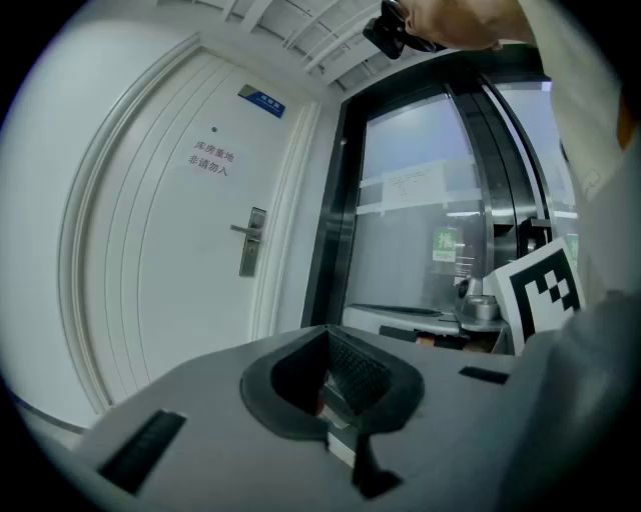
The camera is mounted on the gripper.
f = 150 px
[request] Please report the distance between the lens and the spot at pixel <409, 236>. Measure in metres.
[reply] 0.657 m
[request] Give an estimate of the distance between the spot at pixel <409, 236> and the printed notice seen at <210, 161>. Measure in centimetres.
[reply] 97.8 cm
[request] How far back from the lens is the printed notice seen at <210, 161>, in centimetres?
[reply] 52.0 cm
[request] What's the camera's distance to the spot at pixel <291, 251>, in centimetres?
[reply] 78.4 cm
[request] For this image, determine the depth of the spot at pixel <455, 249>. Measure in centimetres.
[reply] 51.2 cm
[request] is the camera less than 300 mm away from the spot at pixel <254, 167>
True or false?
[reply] False
